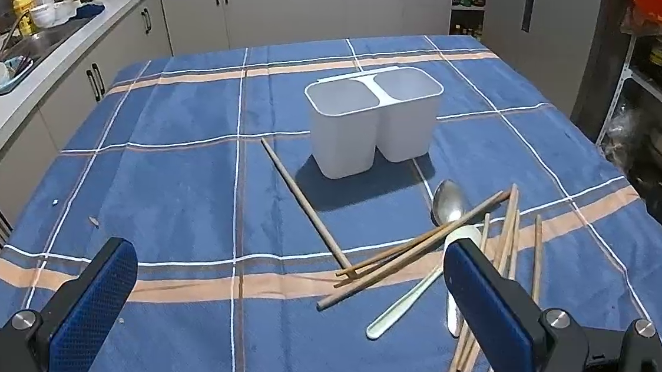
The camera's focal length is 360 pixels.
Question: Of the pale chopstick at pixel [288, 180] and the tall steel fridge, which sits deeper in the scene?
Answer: the tall steel fridge

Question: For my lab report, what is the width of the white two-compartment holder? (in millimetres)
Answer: 106 millimeters

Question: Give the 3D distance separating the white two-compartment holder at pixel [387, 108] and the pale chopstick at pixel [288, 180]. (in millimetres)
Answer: 140 millimeters

